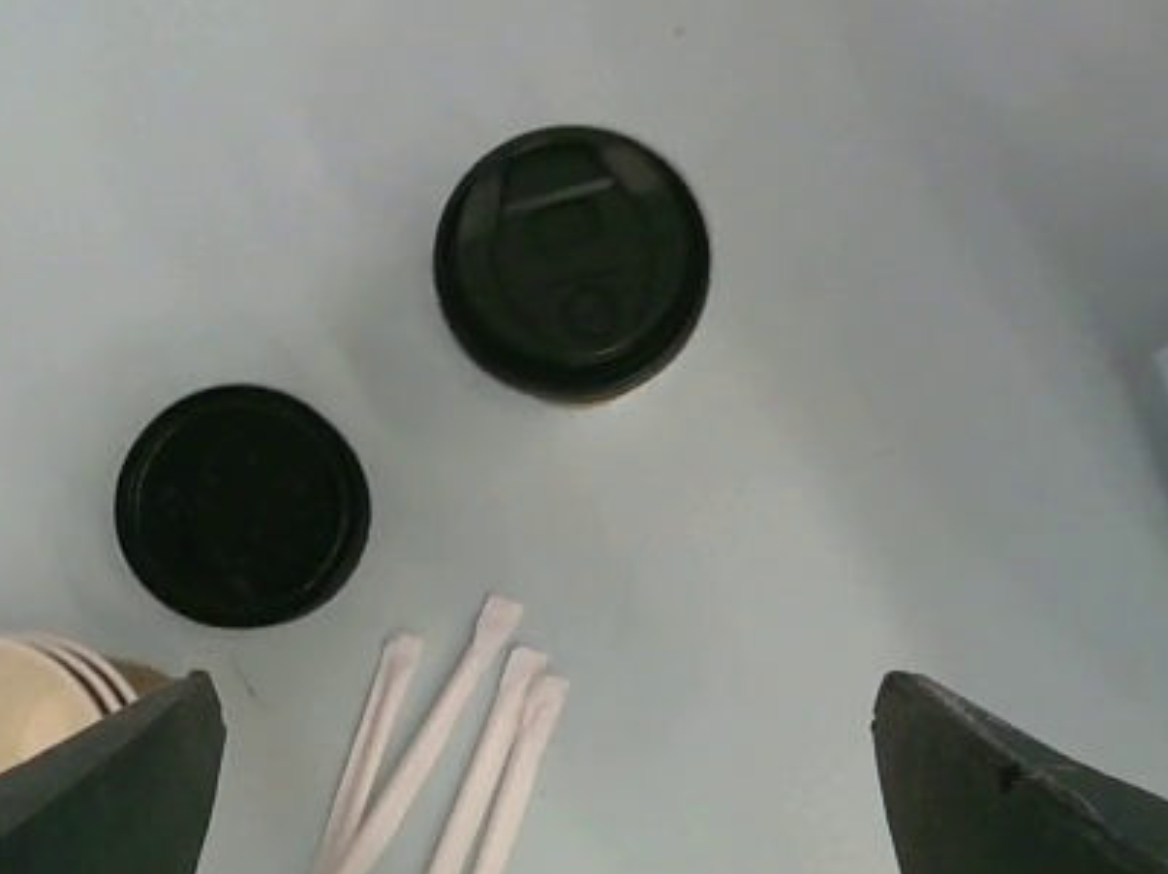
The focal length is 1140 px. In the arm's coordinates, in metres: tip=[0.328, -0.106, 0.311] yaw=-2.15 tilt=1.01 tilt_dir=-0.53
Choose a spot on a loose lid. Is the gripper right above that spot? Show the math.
Loose lid: pixel (242, 500)
Spot straight below the gripper: (602, 687)
Offset right in the image ≈ -0.134 m
Offset up in the image ≈ 0.070 m
Image right, in the arm's axes = (cos(yaw), sin(yaw)) = (cos(-2.15), sin(-2.15)) = (-0.547, -0.837)
Image up, in the arm's axes = (-sin(yaw), cos(yaw)) = (0.837, -0.547)
Move = offset right * image right + offset up * image up = -0.134 * (-0.547, -0.837) + 0.070 * (0.837, -0.547) = (0.132, 0.074) m
Target = tip + move = (0.328, -0.106) + (0.132, 0.074) = (0.460, -0.032) m
Distance to move = sqrt(0.132^2 + 0.074^2) = 0.151 m
Lined up (within 0.02 m)? 0.151 >= 0.02, so no
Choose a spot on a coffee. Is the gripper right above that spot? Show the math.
Coffee: pixel (570, 262)
Spot straight below the gripper: (602, 687)
Offset right in the image ≈ -0.006 m
Offset up in the image ≈ 0.129 m
Image right, in the arm's axes = (cos(yaw), sin(yaw)) = (cos(-2.15), sin(-2.15)) = (-0.547, -0.837)
Image up, in the arm's axes = (-sin(yaw), cos(yaw)) = (0.837, -0.547)
Move = offset right * image right + offset up * image up = -0.006 * (-0.547, -0.837) + 0.129 * (0.837, -0.547) = (0.111, -0.066) m
Target = tip + move = (0.328, -0.106) + (0.111, -0.066) = (0.439, -0.172) m
Distance to move = sqrt(0.111^2 + (-0.066)^2) = 0.129 m
Lined up (within 0.02 m)? 0.129 >= 0.02, so no
